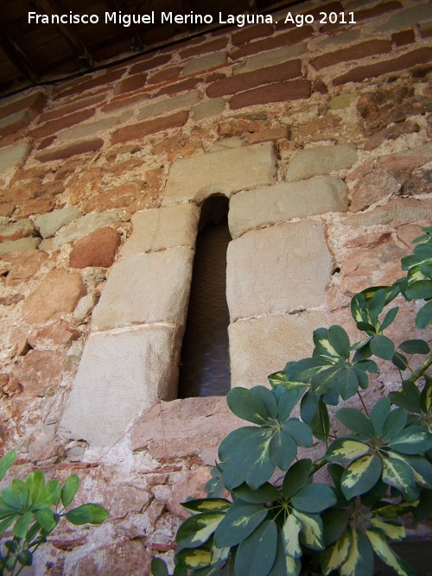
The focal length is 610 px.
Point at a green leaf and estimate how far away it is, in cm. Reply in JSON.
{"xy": [238, 524], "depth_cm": 119.6}
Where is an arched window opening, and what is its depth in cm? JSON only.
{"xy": [207, 308], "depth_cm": 211.7}
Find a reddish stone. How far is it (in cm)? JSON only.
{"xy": [255, 79], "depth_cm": 278.6}
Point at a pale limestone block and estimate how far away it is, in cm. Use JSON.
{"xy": [120, 382], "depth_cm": 185.1}
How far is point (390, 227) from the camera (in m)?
1.920
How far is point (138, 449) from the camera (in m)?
1.711
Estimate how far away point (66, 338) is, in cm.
207.7
